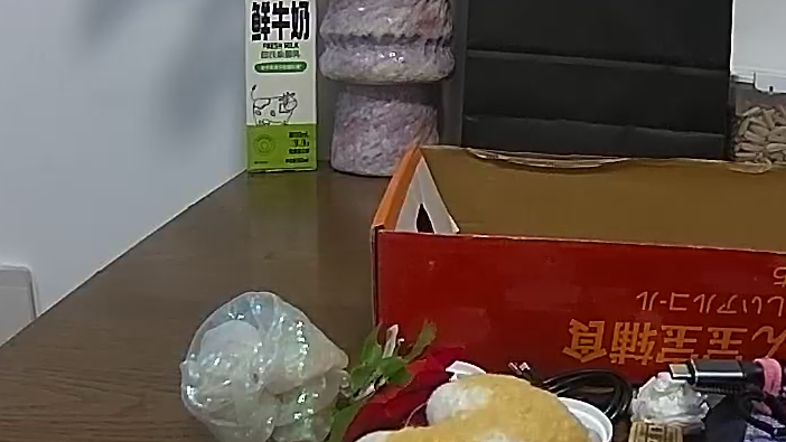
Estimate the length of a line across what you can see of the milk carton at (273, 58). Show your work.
True span ≈ 7.2 cm
Edge pixels: (245, 58), (316, 58)
Apparent span = 316 - 245 = 71 px
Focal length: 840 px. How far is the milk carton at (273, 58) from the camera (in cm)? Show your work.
Depth = focal length × true span / apparent span = 840 × 7.2 / 71 = 85.2 cm
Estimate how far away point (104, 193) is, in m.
0.97
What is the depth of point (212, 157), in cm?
94.1
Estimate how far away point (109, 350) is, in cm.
41.2
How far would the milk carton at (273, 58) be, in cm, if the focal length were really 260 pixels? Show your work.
Depth = focal length × true span / apparent span = 260 × 7.2 / 71 = 26.4 cm
